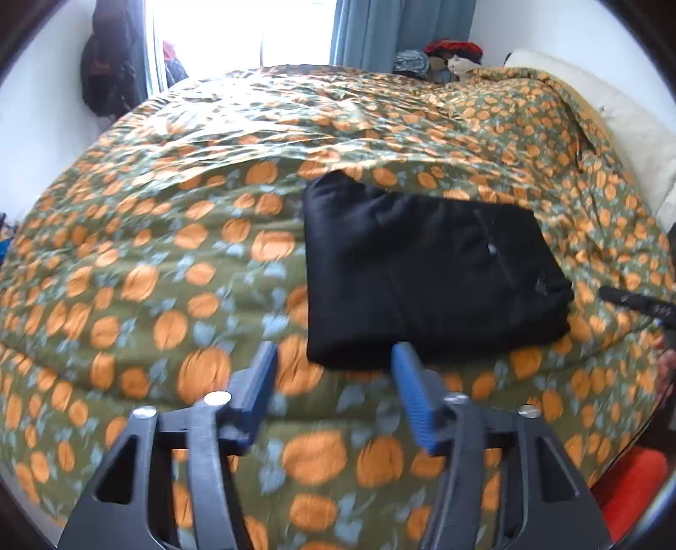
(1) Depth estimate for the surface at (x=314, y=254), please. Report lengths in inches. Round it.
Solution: 11 in.
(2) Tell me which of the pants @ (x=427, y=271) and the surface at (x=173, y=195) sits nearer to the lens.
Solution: The pants @ (x=427, y=271).
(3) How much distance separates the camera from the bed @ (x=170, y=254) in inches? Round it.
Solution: 11 in.
